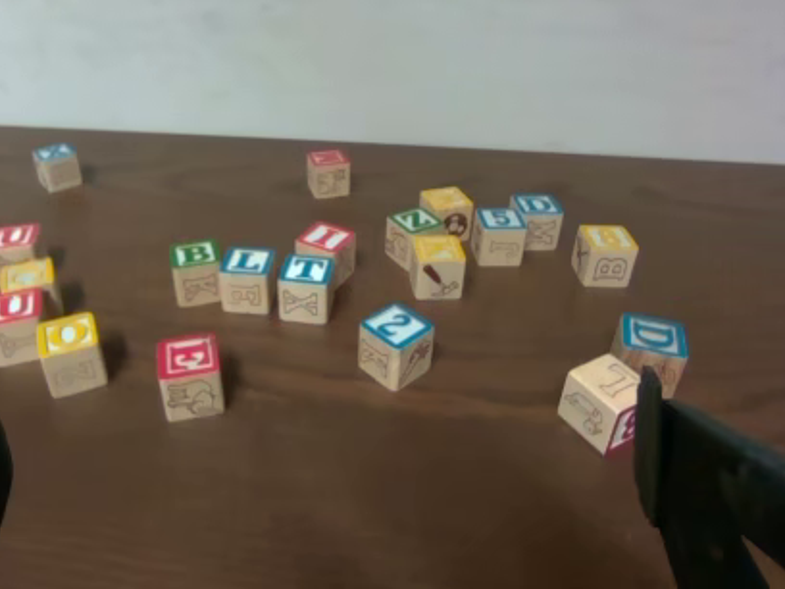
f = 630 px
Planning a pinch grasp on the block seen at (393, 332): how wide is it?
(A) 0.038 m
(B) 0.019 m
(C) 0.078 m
(A)
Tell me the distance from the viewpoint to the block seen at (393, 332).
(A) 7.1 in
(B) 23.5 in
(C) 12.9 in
(C)
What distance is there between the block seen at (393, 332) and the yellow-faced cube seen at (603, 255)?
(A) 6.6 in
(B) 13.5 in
(A)
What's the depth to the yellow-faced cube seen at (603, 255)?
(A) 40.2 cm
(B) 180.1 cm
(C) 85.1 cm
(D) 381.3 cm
(A)
